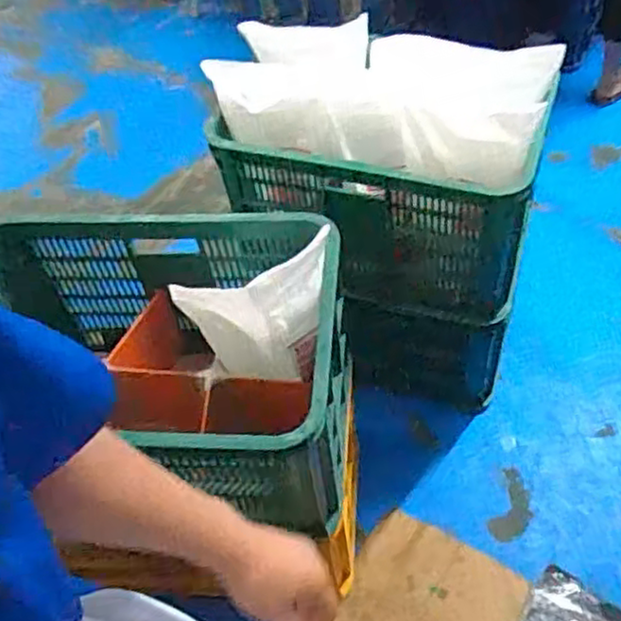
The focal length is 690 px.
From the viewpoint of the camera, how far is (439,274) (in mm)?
1174

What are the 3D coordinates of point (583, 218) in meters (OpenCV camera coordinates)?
(0.752, -0.253, 1.853)

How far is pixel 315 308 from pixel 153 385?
27.0 cm

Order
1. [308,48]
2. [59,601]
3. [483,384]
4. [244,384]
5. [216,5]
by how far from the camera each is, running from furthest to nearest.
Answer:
1. [216,5]
2. [483,384]
3. [308,48]
4. [244,384]
5. [59,601]

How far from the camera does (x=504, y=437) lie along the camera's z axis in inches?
55.84

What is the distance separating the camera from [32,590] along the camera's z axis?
0.277 meters

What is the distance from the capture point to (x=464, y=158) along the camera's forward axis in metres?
1.041

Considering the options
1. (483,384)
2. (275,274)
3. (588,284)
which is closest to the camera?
(275,274)

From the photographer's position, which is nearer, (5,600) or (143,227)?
(5,600)

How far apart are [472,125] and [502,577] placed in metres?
0.789

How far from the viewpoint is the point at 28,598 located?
27.3 cm

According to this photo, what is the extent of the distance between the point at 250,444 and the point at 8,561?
1.659 feet

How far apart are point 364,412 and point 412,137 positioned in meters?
0.687

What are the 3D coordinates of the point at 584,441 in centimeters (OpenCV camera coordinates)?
(56.7, 27.2, 139.2)

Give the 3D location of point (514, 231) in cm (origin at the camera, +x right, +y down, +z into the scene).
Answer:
(31.7, -12.3, 105.4)

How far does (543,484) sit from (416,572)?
0.314 meters

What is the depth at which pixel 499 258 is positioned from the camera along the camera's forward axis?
1.109 metres

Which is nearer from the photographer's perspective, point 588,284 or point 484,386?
point 484,386

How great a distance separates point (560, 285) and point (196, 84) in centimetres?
131.8

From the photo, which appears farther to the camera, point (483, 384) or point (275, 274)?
point (483, 384)

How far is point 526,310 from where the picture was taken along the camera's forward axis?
5.590ft

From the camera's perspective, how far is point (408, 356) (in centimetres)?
135.2

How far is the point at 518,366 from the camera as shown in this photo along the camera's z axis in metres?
1.578
